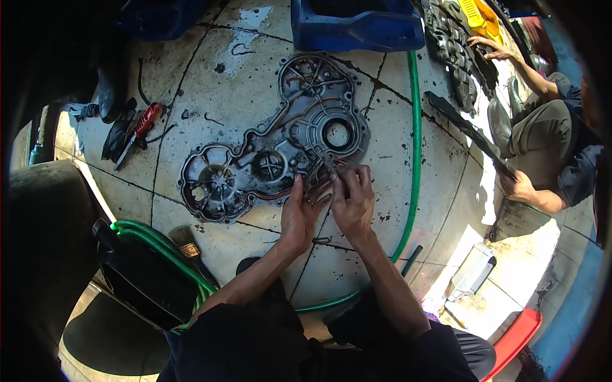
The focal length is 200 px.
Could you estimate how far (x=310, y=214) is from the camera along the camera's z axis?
1.270ft

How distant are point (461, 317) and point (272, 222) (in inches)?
38.09

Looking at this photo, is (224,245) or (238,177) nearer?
(238,177)

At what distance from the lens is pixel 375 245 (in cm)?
33.9

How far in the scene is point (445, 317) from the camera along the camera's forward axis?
0.715m

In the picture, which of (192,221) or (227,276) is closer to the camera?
(192,221)

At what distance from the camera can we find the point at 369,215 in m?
0.338

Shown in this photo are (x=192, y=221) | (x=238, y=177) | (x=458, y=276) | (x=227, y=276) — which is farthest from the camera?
(x=458, y=276)

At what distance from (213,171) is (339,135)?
0.261 meters

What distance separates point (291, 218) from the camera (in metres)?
0.317

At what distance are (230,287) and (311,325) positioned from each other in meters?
0.385

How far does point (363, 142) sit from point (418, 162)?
0.158m

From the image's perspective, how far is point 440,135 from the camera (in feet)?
1.432

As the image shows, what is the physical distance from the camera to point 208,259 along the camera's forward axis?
406 mm

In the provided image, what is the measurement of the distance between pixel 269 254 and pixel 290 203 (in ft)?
0.308

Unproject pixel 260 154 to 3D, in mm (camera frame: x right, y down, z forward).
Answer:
(-92, -83, 352)

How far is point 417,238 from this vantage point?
0.516 meters

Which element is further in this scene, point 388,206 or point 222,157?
point 388,206

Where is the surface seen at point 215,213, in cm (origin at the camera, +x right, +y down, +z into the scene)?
(-18.0, 2.9, 34.3)

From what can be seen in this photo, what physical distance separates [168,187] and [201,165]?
0.385 feet

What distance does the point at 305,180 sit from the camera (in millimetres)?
363

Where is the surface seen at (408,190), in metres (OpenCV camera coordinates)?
(0.254, -0.021, 0.460)

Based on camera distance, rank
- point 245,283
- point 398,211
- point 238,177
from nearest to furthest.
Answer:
point 245,283 → point 238,177 → point 398,211
